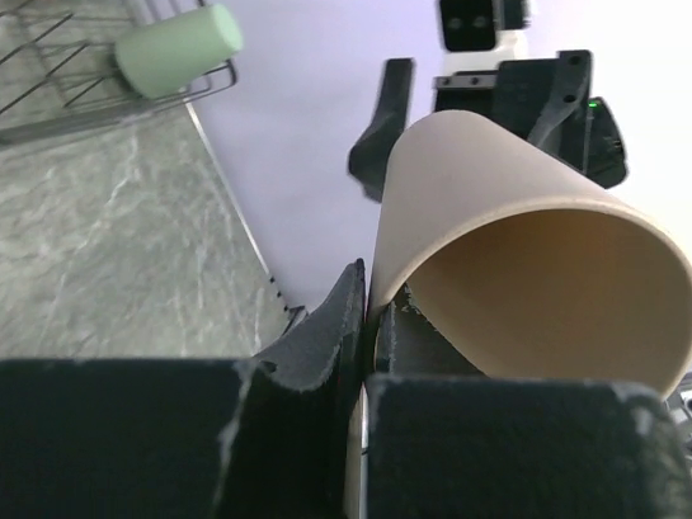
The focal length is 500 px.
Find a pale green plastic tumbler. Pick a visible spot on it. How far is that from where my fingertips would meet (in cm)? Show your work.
Where the fingertips would meet: pixel (379, 276), depth ~ 14.9 cm
Pale green plastic tumbler: pixel (165, 55), depth ~ 58.1 cm
Forward = object depth - fingertip depth = 58.1 - 14.9 = 43.2 cm
Right of the fingertips ~ -26.9 cm
Down from the fingertips ~ -20.9 cm
Straight-line distance = sqrt(forward**2 + right**2 + down**2) = sqrt(43.2**2 + (-26.9)**2 + (-20.9)**2) = 55.0 cm
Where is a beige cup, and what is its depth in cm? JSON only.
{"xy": [546, 278], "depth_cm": 18.5}
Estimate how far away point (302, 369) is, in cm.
7.4
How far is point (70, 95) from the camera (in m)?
0.531
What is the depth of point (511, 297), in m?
0.192
